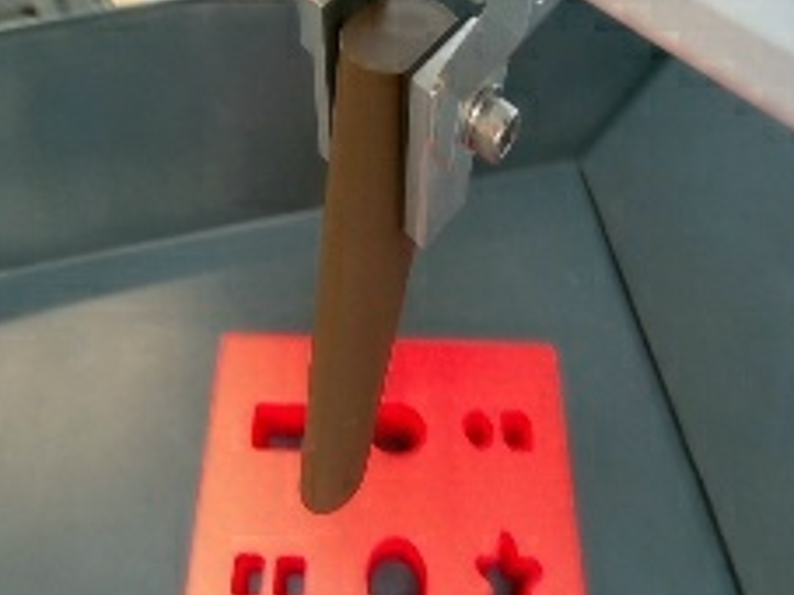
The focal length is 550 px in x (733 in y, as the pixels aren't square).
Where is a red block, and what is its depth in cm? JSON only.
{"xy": [445, 593], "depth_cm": 31.4}
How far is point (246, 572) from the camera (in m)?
0.337
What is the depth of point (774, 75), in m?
0.062
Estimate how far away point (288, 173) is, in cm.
46.0
